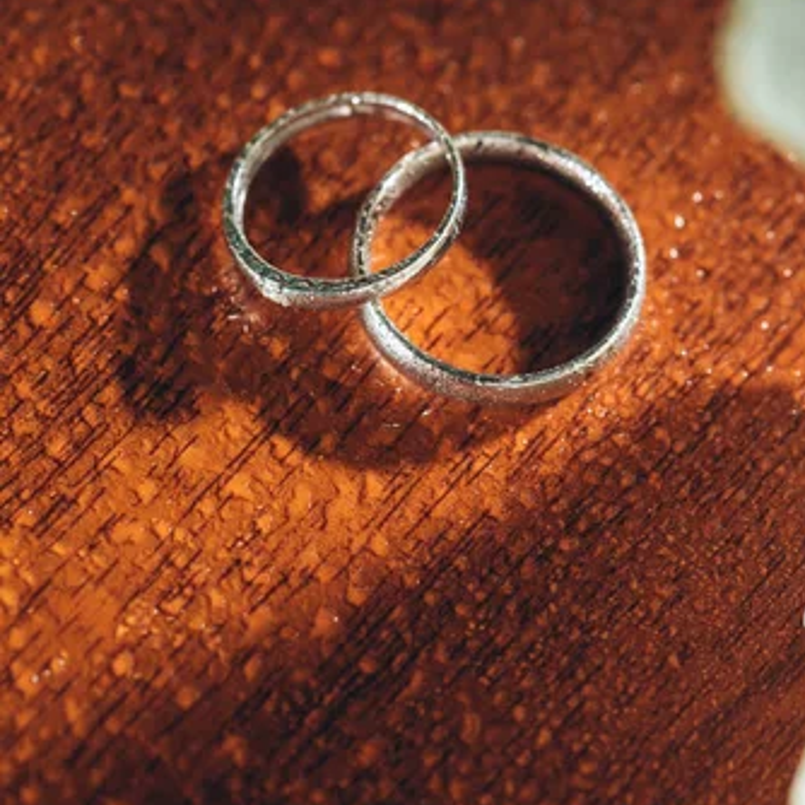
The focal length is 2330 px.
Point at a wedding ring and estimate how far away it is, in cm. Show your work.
Location: (497, 382)
Edges: (495, 131), (504, 403)
Span in the image = sqrt((504 - 495)^2 + (403 - 131)^2) = 272 px
True span ≈ 2.0 cm
Distance from the camera = focal length * true span / span in the image = 2330 * 2.0 / 272 = 17.1 cm
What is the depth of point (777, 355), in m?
0.175
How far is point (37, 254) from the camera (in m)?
0.175
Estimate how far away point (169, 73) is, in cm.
18.3
